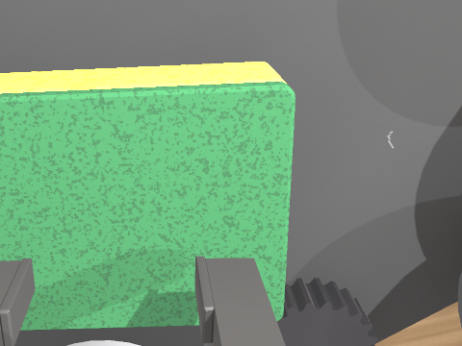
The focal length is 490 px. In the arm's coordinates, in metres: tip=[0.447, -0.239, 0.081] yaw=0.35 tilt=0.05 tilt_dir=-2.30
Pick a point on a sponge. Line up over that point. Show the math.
Sponge: pixel (85, 185)
Going straight down, the gripper lands at: (121, 240)
Offset right in the picture ≈ -0.009 m
Offset up in the picture ≈ 0.017 m
Picture right, in the arm's axes = (cos(yaw), sin(yaw)) = (cos(0.35), sin(0.35)) = (0.939, 0.343)
Picture up, in the arm's axes = (-sin(yaw), cos(yaw)) = (-0.343, 0.939)
Move = offset right * picture right + offset up * picture up = -0.009 * (0.939, 0.343) + 0.017 * (-0.343, 0.939) = (-0.014, 0.013) m
New position = tip + move = (0.447, -0.239) + (-0.014, 0.013) = (0.433, -0.226) m
Length of the move = sqrt((-0.014)^2 + 0.013^2) = 0.019 m
Lined up before moving (within 0.02 m)? 0.019 < 0.02, so yes
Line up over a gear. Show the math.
Gear: pixel (323, 316)
Going straight down, the gripper lands at: (121, 240)
Offset right in the picture ≈ 0.067 m
Offset up in the picture ≈ -0.041 m
Picture right, in the arm's axes = (cos(yaw), sin(yaw)) = (cos(0.35), sin(0.35)) = (0.939, 0.343)
Picture up, in the arm's axes = (-sin(yaw), cos(yaw)) = (-0.343, 0.939)
Move = offset right * picture right + offset up * picture up = 0.067 * (0.939, 0.343) + (-0.041) * (-0.343, 0.939) = (0.077, -0.016) m
New position = tip + move = (0.447, -0.239) + (0.077, -0.016) = (0.524, -0.255) m
Length of the move = sqrt(0.077^2 + (-0.016)^2) = 0.079 m
Lined up before moving (within 0.02 m)? 0.079 >= 0.02, so no
